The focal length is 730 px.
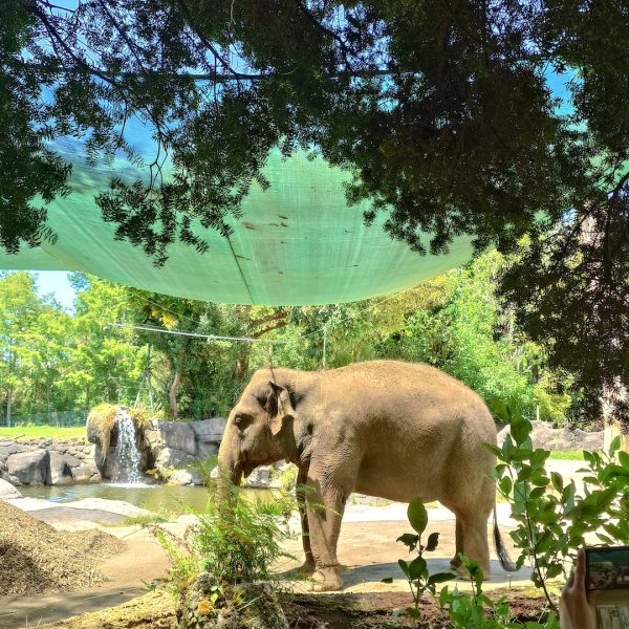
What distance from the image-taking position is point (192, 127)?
2613mm

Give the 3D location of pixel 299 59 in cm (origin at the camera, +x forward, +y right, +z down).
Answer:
(249, -5, -87)

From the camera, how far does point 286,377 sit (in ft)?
15.9

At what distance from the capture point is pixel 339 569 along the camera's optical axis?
170 inches

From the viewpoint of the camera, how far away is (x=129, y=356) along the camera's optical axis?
3912cm

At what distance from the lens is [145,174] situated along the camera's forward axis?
4.36 metres

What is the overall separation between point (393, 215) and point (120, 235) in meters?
1.16

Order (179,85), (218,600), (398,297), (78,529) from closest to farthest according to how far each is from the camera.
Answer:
(218,600)
(179,85)
(78,529)
(398,297)

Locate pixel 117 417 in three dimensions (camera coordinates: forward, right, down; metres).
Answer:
(18.73, -5.03, 2.64)

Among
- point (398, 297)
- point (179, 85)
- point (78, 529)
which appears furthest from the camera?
point (398, 297)

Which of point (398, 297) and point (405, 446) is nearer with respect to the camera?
point (405, 446)

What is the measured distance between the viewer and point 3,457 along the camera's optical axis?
17.2 metres

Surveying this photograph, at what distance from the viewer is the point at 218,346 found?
20.9 meters

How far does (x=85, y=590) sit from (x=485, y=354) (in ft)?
54.0

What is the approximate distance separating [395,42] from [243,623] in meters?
1.97

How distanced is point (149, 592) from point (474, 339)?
1785cm

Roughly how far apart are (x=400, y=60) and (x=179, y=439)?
16.9 meters

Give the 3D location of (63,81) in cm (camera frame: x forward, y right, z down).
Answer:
(248, -85, -79)

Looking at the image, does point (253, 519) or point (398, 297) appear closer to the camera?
point (253, 519)

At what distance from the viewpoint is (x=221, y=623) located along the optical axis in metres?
2.08

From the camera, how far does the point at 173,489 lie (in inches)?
603

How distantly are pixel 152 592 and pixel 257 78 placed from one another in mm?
1906
